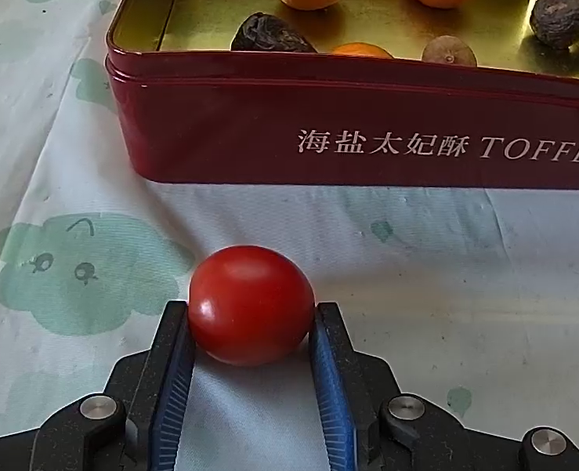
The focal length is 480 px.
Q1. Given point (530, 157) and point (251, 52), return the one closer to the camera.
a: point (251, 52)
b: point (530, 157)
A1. a: point (251, 52)

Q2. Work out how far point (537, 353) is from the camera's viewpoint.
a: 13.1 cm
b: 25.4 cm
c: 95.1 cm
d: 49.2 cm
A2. a: 13.1 cm

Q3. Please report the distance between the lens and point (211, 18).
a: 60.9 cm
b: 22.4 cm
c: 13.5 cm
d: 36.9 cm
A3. b: 22.4 cm

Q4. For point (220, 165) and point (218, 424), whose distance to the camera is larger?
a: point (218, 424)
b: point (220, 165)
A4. b: point (220, 165)

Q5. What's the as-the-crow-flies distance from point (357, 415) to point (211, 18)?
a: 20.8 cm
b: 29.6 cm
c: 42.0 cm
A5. a: 20.8 cm

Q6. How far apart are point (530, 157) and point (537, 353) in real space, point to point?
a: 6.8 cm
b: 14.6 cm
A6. a: 6.8 cm

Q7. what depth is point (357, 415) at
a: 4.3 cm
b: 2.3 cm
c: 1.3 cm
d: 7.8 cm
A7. d: 7.8 cm

